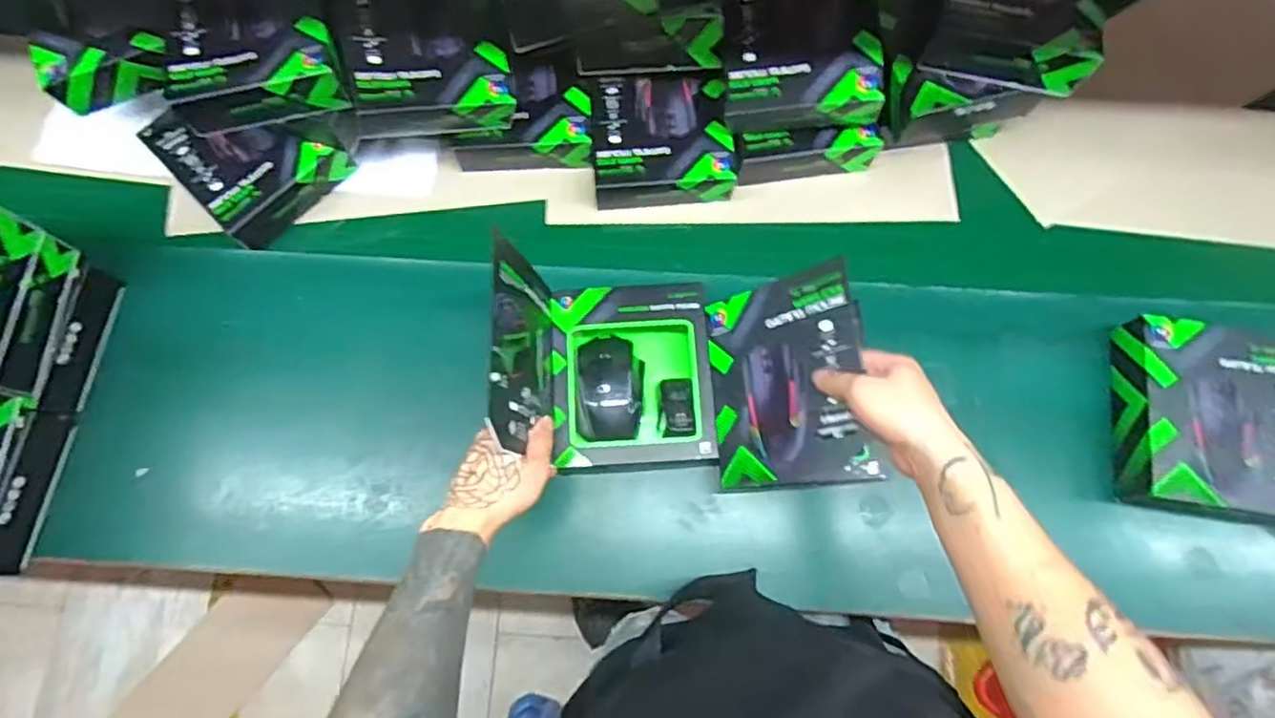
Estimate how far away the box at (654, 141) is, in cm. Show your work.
Opposite edges: (590, 160), (740, 161)
True span: about 17.4 cm
Apparent span = sqrt((740 - 590)^2 + (161 - 160)^2) = 150 px
Focal length: about 650 px
Distance = focal length * true span / apparent span = 650 * 17.4 / 150 = 75.4 cm
